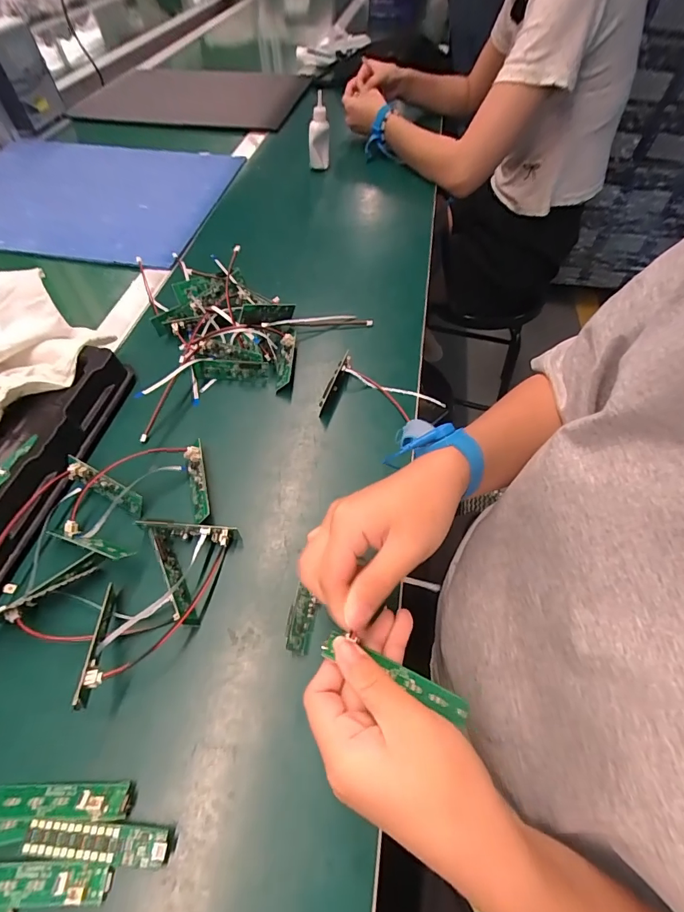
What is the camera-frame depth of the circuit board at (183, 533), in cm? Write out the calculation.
Opposite edges: (139, 524), (237, 538)
True span parallel to the image plane ≈ 8.1 cm
Apparent span = √((237 − 139)² + (538 − 524)²) = 99 px
Focal length ≈ 410 px
Depth = focal length × true span ÷ apparent span = 410 × 8.1 ÷ 99 = 33.5 cm
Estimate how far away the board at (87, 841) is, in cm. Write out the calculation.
Opposite edges: (23, 839), (170, 850)
True span parallel to the image plane ≈ 8.5 cm
Apparent span = √((170 − 23)² + (850 − 839)²) = 147 px
Depth = focal length × true span ÷ apparent span = 410 × 8.5 ÷ 147 = 23.7 cm
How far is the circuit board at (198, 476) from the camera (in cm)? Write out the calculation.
Opposite edges: (191, 445), (204, 523)
True span parallel to the image plane ≈ 7.0 cm
Apparent span = √((204 − 191)² + (523 − 445)²) = 79 px
Depth = focal length × true span ÷ apparent span = 410 × 7.0 ÷ 79 = 36.3 cm
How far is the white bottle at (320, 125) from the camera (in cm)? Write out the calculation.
Opposite edges: (319, 89), (319, 171)
True span parallel to the image plane ≈ 13.8 cm
Apparent span = 171 − 89 = 82 px
Depth = focal length × true span ÷ apparent span = 410 × 13.8 ÷ 82 = 69.0 cm
